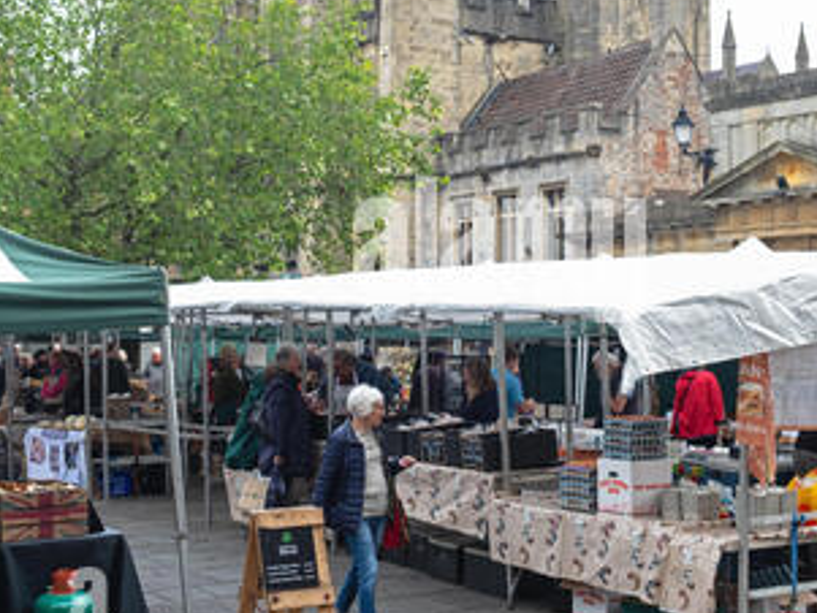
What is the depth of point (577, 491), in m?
9.531
